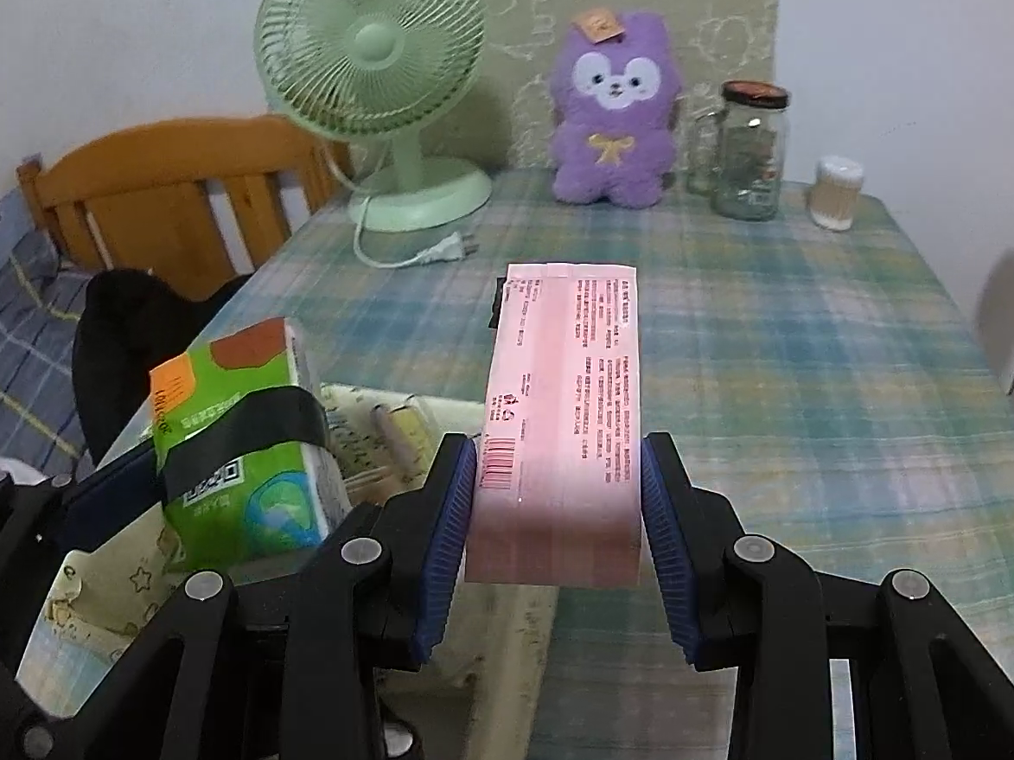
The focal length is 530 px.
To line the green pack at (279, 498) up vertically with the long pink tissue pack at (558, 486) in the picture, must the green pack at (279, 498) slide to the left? no
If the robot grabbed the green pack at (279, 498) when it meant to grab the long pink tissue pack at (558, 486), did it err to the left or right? left
